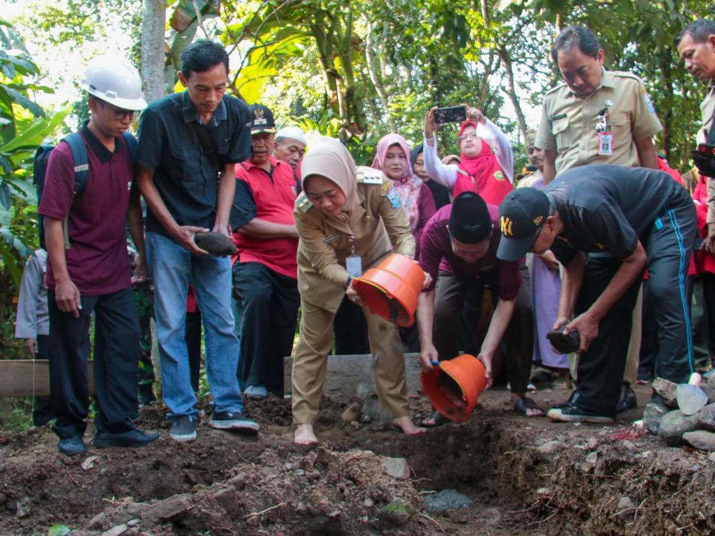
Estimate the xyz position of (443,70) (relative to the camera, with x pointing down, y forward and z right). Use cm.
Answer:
(-264, 936, 115)

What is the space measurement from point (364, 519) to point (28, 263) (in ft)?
9.53

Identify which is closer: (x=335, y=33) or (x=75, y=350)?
(x=75, y=350)

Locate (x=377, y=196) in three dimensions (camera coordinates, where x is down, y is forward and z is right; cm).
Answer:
(-42, 407, 12)

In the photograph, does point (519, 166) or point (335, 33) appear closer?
point (335, 33)

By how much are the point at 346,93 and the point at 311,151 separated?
4801 millimetres

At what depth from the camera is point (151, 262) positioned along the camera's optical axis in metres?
3.96

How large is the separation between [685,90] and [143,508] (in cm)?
882

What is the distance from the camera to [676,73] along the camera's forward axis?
900cm

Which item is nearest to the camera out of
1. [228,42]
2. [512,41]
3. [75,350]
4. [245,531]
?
[245,531]

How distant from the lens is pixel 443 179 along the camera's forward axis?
5.73m

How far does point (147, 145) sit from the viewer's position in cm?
376

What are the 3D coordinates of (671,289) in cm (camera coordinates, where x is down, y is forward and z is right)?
(11, 367, 165)

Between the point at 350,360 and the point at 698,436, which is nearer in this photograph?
the point at 698,436

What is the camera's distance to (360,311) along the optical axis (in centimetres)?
560

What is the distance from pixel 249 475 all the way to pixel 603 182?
2.36 metres

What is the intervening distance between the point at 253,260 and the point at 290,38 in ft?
14.3

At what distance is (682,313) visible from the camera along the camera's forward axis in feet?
11.9

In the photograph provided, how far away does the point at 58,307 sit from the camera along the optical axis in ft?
11.4

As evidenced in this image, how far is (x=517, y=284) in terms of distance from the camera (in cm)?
417

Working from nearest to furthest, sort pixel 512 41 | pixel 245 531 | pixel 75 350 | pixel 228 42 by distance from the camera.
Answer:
1. pixel 245 531
2. pixel 75 350
3. pixel 228 42
4. pixel 512 41

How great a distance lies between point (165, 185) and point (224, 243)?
0.50m

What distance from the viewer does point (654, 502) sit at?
3037mm
